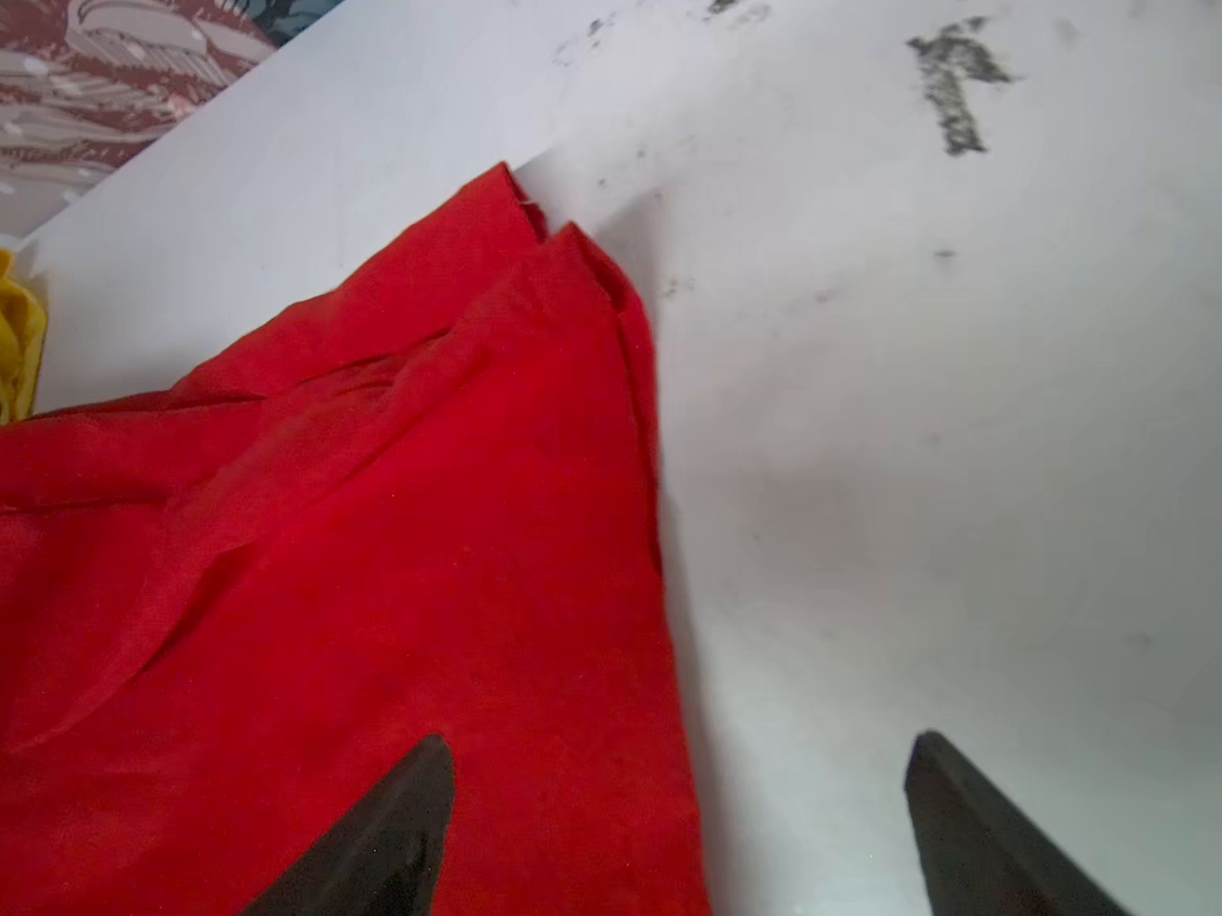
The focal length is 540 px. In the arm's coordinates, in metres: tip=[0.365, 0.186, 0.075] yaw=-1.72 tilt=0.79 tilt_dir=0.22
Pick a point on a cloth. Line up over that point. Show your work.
Cloth: at (310, 558)
Where the gripper would land: (755, 699)
Offset right in the picture ≈ -0.162 m
Offset up in the picture ≈ 0.041 m
Picture right, in the arm's axes = (cos(yaw), sin(yaw)) = (cos(-1.72), sin(-1.72)) = (-0.149, -0.989)
Picture up, in the arm's axes = (-sin(yaw), cos(yaw)) = (0.989, -0.149)
Move = offset right * picture right + offset up * picture up = -0.162 * (-0.149, -0.989) + 0.041 * (0.989, -0.149) = (0.065, 0.154) m
New position = tip + move = (0.365, 0.186) + (0.065, 0.154) = (0.430, 0.340) m
Length of the move = sqrt(0.065^2 + 0.154^2) = 0.167 m
Lined up before the move (within 0.02 m)? 0.167 >= 0.02, so no
